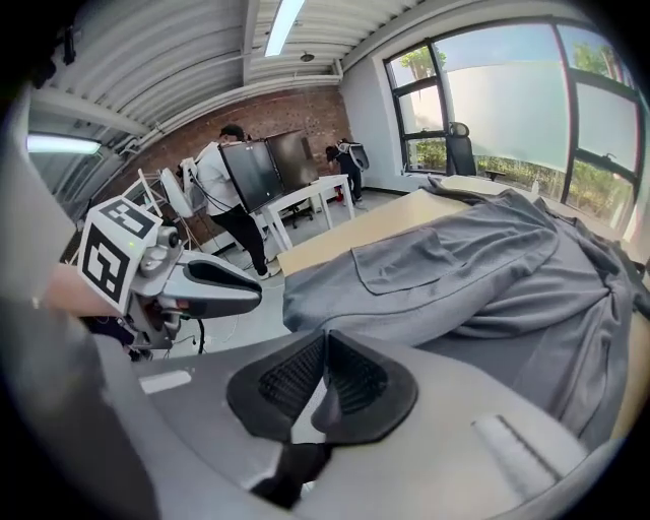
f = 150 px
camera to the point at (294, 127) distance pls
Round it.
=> Depth: 2.31m.
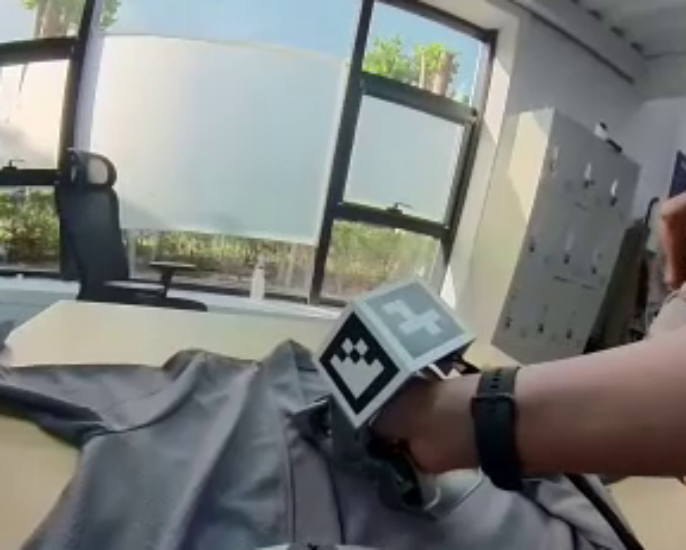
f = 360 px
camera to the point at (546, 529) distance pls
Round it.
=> Depth: 0.24m.
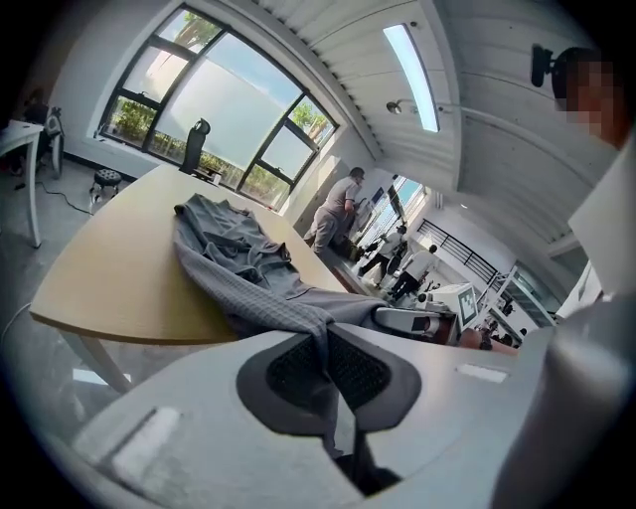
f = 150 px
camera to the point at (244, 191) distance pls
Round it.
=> Depth: 2.44m.
